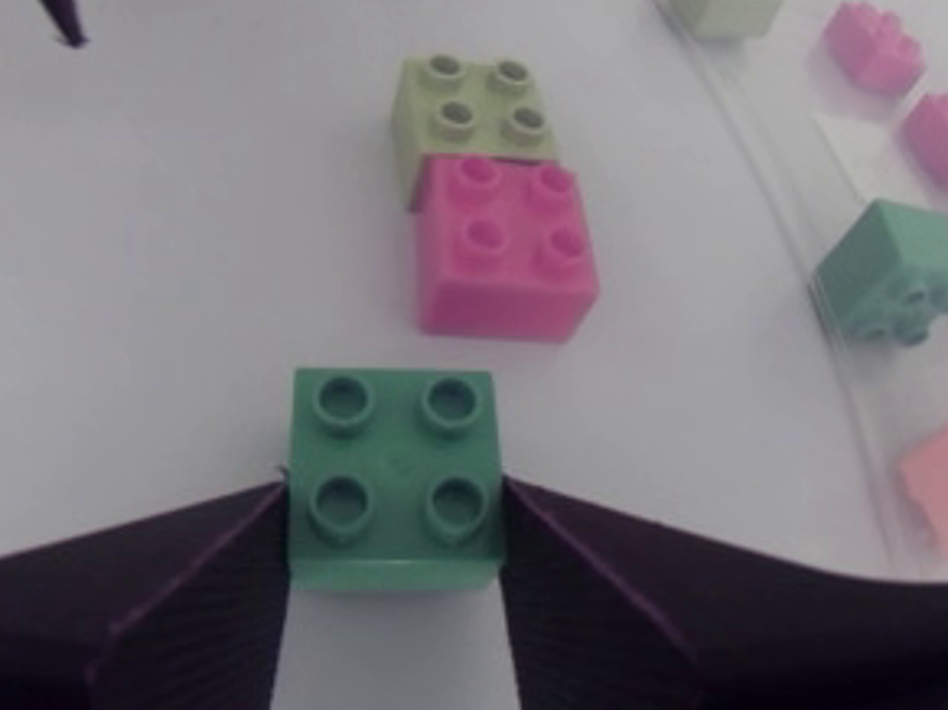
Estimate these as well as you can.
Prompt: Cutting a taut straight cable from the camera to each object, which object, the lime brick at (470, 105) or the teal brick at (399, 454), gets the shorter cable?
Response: the teal brick

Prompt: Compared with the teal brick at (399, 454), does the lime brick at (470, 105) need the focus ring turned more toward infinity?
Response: yes

